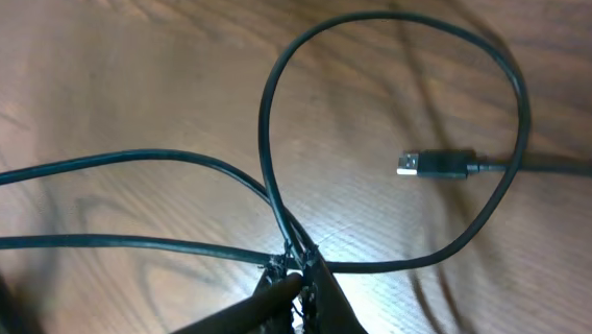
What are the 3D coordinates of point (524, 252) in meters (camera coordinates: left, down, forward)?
(-0.123, 0.046, 0.184)

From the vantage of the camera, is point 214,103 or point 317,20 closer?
point 317,20

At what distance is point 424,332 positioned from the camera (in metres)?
0.201

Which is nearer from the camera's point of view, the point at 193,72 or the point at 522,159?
the point at 522,159

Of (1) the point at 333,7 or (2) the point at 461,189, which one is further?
(1) the point at 333,7

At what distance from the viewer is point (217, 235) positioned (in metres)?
0.275

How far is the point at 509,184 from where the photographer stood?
0.190 meters

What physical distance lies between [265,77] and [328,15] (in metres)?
0.067

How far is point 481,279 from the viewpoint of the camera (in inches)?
7.53

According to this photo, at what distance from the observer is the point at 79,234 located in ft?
1.173

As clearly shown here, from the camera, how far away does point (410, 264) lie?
0.207m

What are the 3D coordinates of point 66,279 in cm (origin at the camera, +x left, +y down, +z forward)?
(25.4, 12.4, 36.1)

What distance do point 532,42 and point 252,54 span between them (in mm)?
190

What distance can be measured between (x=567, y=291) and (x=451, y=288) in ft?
0.175

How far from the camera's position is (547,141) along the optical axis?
18.4 cm

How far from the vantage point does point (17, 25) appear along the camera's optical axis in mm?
473

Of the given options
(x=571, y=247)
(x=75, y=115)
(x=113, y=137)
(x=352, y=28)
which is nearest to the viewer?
(x=571, y=247)

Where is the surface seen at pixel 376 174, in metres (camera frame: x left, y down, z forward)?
(-0.053, 0.005, 0.223)

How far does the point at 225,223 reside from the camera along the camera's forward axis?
10.75 inches

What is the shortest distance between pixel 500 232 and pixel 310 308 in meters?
0.162

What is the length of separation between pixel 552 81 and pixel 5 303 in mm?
585

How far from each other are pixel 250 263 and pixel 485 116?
18.7 cm

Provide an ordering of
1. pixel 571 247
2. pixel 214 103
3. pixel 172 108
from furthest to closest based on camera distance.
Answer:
1. pixel 172 108
2. pixel 214 103
3. pixel 571 247
